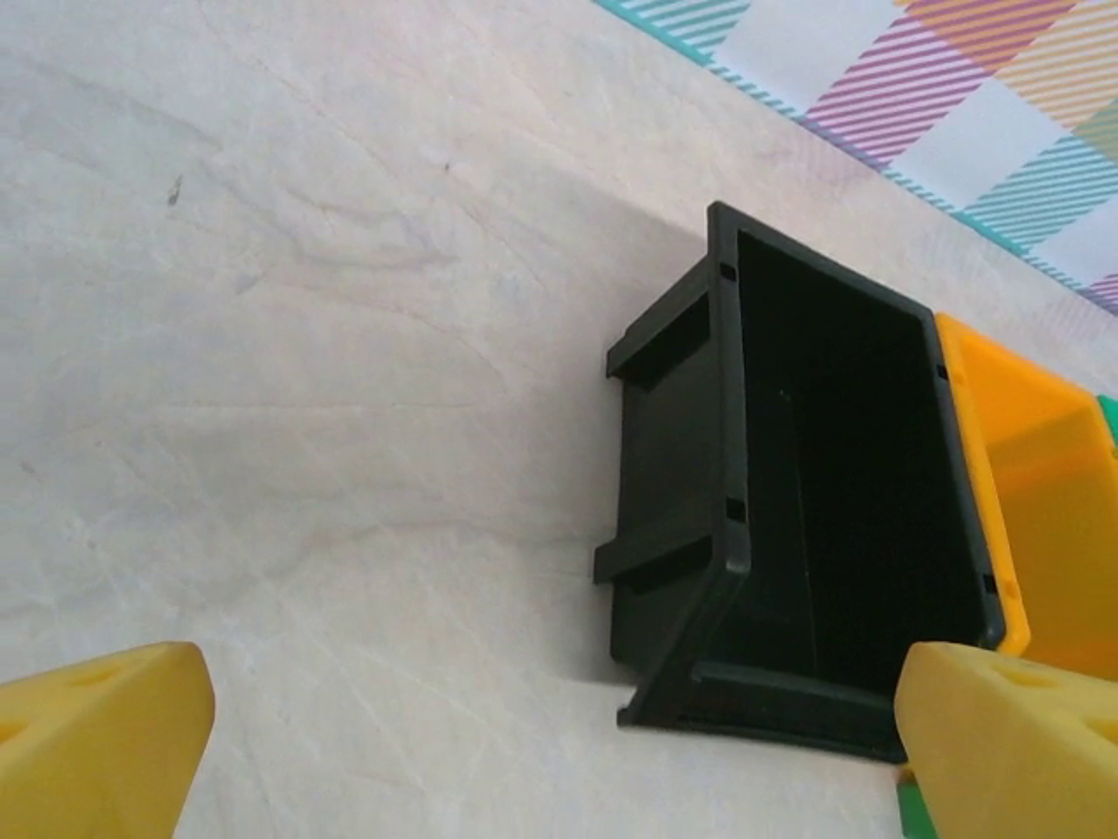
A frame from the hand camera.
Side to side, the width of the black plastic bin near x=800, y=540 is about 0.128 meters.
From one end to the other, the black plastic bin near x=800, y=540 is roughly 0.180 meters.
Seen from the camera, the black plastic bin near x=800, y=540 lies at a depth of 0.306 meters.
